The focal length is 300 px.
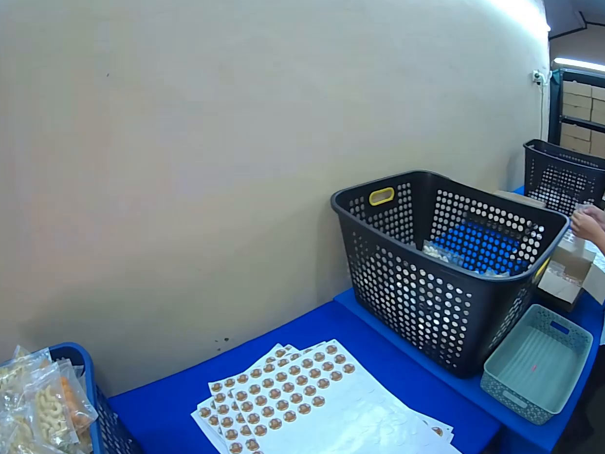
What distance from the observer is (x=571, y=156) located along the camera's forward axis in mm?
1185

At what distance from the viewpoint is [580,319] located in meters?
0.591

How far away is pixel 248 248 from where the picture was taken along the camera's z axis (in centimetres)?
75.8

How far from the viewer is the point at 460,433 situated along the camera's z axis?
1.527 ft

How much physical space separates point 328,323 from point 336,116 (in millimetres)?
586

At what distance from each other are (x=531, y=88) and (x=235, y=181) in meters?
1.877

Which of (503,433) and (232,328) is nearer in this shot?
(503,433)

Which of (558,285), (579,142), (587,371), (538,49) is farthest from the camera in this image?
(579,142)

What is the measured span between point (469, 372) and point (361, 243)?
1.366ft

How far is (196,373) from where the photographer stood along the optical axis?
0.730 meters

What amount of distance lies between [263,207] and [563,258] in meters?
1.082

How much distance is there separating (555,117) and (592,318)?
1905 millimetres

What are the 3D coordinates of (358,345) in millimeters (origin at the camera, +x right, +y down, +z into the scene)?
(146, 322, 754)

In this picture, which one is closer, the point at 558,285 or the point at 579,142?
the point at 558,285

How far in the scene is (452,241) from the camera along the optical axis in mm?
905

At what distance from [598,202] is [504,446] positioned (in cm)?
127.6

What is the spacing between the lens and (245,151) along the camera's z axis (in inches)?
26.89

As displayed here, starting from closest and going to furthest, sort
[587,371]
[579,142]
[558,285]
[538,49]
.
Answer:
1. [587,371]
2. [558,285]
3. [538,49]
4. [579,142]

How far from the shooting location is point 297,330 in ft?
2.811

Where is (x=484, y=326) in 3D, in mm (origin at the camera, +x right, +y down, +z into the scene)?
(348, 197, 479)

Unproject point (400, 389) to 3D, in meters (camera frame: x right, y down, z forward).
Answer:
(0.226, 0.391, 0.615)

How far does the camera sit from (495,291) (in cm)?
43.4

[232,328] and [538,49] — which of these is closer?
[232,328]
